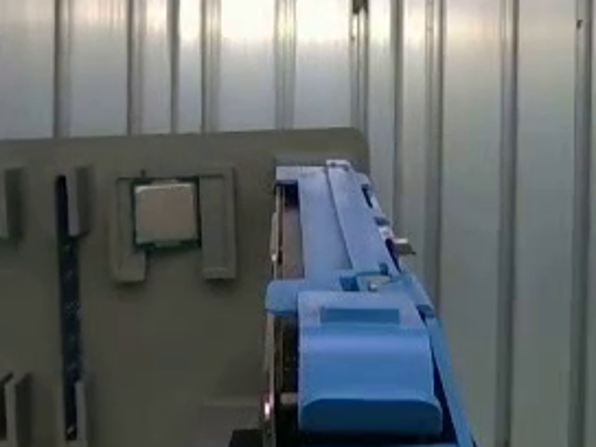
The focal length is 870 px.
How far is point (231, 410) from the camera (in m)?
0.454
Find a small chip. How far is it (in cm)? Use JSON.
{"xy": [167, 213], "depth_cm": 45.0}
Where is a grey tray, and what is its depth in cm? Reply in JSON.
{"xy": [33, 257], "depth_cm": 46.0}
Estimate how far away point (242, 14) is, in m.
0.468
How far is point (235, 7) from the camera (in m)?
0.467
